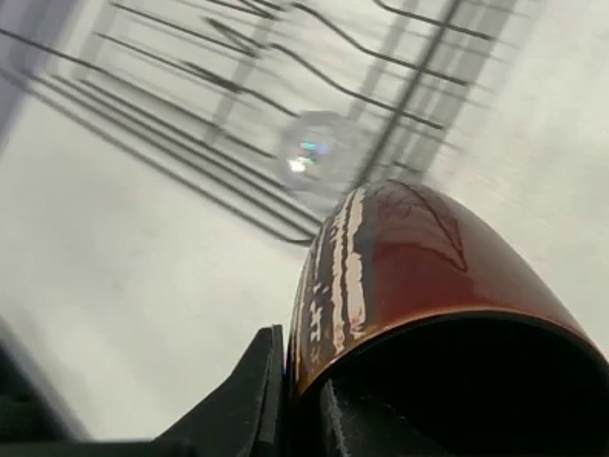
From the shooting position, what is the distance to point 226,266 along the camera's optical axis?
1.495 feet

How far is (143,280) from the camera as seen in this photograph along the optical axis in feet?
1.64

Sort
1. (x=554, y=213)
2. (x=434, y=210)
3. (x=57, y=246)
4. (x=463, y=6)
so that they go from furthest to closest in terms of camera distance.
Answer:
1. (x=57, y=246)
2. (x=463, y=6)
3. (x=554, y=213)
4. (x=434, y=210)

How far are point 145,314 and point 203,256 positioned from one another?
0.07 metres

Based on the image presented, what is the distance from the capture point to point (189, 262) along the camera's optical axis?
476 mm

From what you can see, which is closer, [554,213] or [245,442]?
[245,442]

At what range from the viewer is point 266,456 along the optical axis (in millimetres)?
71

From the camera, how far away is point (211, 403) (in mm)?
94

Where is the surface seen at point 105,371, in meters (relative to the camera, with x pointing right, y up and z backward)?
(-0.167, -0.120, -0.503)

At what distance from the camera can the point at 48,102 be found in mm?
619

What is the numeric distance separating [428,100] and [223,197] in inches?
6.78

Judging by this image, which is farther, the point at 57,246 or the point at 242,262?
the point at 57,246

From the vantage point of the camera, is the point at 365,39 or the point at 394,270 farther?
the point at 365,39

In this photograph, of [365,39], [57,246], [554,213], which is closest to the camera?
[554,213]

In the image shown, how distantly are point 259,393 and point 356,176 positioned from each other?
232mm

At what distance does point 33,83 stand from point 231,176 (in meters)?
0.31

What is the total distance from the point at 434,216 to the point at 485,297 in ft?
0.11

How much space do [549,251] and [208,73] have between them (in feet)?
0.98

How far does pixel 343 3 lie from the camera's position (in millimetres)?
445

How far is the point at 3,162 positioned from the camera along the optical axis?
2.111 feet

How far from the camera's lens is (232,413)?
0.292 feet

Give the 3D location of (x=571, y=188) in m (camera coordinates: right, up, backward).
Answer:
(0.149, 0.022, -0.337)

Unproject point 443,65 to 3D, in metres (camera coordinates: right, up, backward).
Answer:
(0.090, 0.105, -0.393)
